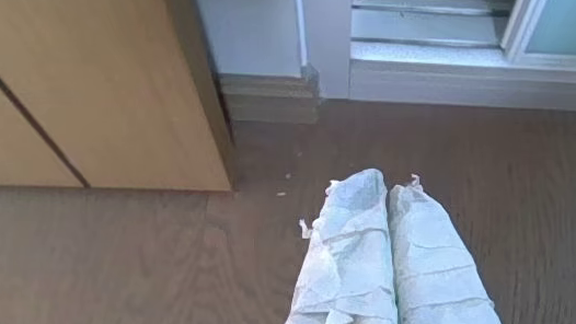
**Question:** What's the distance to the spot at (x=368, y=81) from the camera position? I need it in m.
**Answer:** 0.805 meters.

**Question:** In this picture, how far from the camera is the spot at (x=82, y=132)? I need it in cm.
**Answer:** 65.3 centimeters.

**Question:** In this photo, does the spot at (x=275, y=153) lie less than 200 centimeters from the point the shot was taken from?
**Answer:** Yes.

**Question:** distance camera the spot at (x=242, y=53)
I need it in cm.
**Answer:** 73.2 centimeters.

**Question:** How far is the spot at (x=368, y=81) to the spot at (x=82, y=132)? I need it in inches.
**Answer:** 12.6 inches.

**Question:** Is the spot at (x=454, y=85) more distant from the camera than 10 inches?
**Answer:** Yes.

